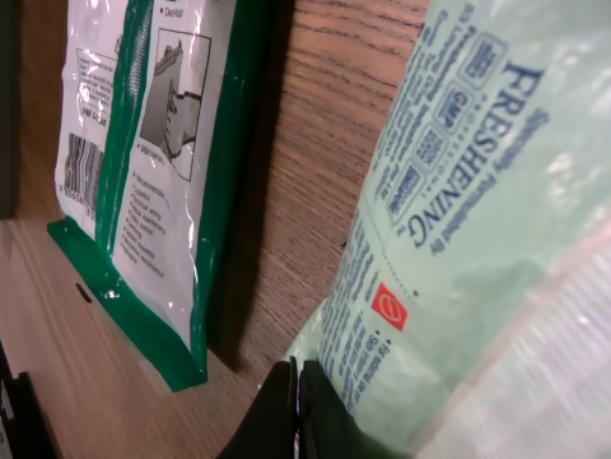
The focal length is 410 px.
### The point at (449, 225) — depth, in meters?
0.070

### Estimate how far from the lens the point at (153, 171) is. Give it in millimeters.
145

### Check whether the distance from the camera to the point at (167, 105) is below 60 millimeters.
nope

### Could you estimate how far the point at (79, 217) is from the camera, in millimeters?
195

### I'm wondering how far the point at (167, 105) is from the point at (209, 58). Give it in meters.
0.033

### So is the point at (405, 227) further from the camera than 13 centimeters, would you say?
nope

